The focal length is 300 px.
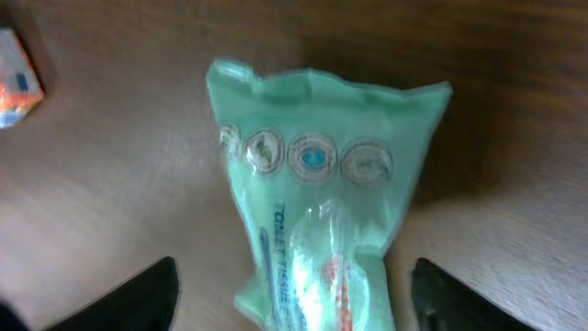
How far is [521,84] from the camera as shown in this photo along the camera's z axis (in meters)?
0.085

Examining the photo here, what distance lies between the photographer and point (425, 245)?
112 mm

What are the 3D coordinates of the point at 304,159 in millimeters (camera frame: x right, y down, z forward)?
(4, -1, 86)

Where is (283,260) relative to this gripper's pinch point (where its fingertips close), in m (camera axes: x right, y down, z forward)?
(-0.002, -0.004, 0.001)

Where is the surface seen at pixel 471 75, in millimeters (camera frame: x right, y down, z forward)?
(55, -27, 91)

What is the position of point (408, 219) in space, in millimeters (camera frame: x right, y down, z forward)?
(44, 21, 113)

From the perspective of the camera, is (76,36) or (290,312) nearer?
(290,312)

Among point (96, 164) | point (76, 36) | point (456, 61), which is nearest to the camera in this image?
point (456, 61)

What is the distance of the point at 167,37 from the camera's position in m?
0.149

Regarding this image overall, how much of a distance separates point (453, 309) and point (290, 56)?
99mm

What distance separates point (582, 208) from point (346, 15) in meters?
0.094

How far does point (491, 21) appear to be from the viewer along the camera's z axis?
8.5 cm

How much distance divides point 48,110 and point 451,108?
28.2cm

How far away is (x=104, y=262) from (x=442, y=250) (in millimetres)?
270

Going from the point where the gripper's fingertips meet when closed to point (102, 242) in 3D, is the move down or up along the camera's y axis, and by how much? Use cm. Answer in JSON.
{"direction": "down", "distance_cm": 3.1}

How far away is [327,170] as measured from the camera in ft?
0.283

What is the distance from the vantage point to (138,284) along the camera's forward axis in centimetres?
7.4

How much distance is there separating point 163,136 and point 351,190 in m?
0.126

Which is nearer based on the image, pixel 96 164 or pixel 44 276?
pixel 96 164

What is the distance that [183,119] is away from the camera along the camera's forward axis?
0.524 feet

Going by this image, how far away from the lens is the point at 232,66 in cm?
13.4

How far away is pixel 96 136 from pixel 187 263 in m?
0.110

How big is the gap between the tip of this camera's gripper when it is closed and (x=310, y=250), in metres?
0.010

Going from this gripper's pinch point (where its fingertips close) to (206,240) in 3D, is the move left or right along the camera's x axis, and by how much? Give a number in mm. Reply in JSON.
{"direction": "left", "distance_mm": 51}

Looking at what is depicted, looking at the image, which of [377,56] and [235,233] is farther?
[235,233]

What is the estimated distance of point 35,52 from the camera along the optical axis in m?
0.220

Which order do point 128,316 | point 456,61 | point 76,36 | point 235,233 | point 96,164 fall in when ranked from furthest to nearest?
point 96,164 → point 76,36 → point 235,233 → point 456,61 → point 128,316
